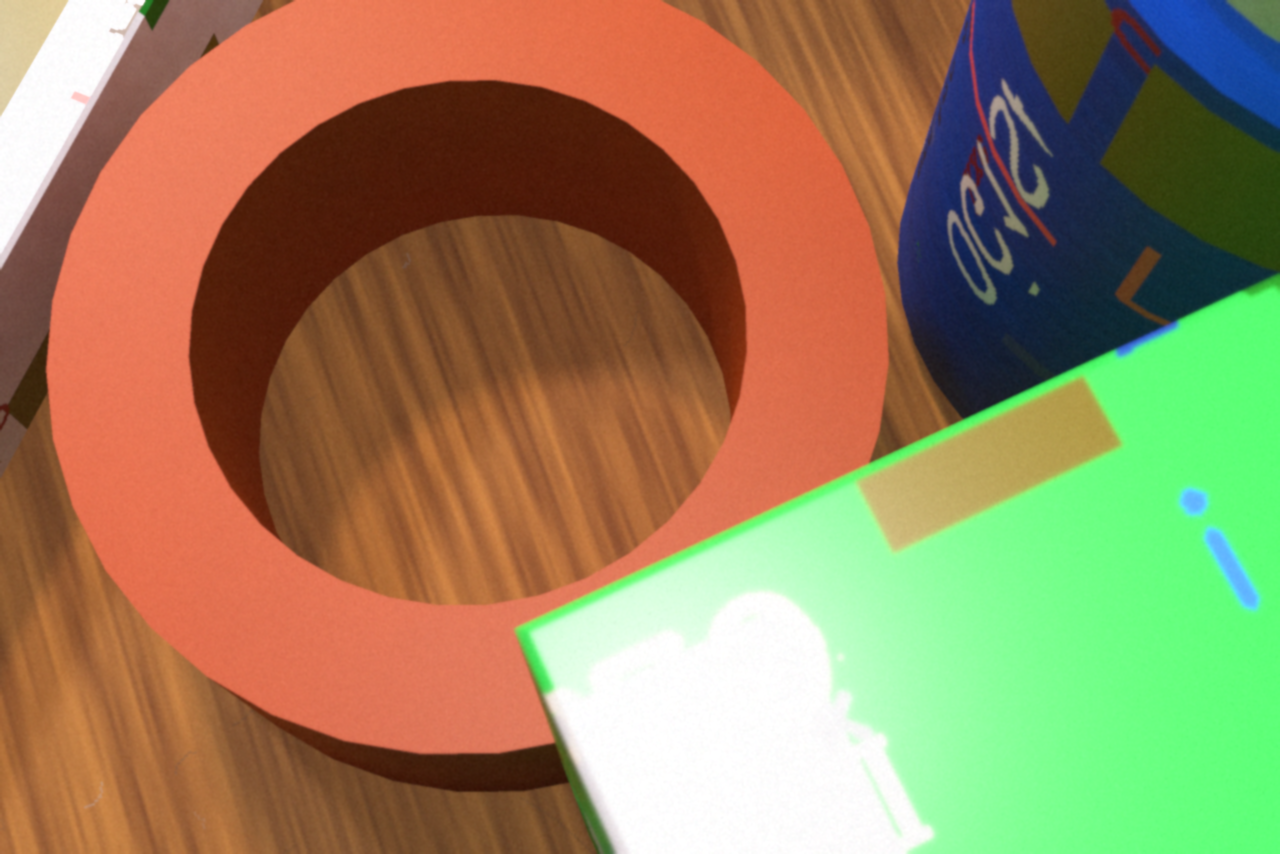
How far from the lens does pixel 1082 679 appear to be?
0.118m

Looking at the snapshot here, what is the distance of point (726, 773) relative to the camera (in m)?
0.116

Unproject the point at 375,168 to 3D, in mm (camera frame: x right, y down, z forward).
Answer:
(-40, -39, 281)

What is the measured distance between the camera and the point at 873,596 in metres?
0.119

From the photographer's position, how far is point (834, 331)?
0.823 ft

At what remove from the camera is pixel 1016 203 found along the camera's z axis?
227 mm

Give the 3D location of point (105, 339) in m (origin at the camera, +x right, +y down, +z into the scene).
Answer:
(-0.073, -0.012, 0.251)

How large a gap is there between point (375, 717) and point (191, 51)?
123 mm

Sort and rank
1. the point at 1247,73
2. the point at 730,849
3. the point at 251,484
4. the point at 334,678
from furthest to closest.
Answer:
the point at 251,484, the point at 334,678, the point at 1247,73, the point at 730,849

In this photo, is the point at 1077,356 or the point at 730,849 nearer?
the point at 730,849

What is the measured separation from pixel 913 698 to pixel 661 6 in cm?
16.8

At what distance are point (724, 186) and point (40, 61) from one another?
0.105m

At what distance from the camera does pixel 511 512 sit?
0.293 m

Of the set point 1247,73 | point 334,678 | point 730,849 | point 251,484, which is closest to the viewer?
point 730,849

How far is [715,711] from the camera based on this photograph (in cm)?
11.7

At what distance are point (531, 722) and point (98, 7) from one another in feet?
0.424

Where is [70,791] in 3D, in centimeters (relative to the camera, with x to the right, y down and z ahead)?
(-8.7, 5.5, 28.1)

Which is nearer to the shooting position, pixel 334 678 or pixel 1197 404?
pixel 1197 404

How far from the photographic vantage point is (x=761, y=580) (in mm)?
120

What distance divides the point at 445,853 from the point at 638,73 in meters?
0.119

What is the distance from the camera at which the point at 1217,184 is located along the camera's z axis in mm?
188

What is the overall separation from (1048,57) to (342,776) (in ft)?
0.501

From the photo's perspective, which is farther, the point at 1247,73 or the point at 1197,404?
the point at 1247,73
